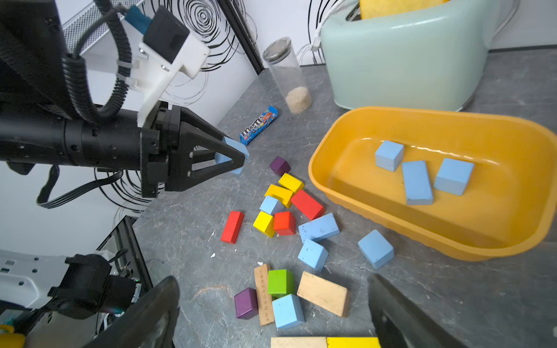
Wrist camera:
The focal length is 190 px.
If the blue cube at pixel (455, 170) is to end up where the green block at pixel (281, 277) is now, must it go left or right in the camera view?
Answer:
left
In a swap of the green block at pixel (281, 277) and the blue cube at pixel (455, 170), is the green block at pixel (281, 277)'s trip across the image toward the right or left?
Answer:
right
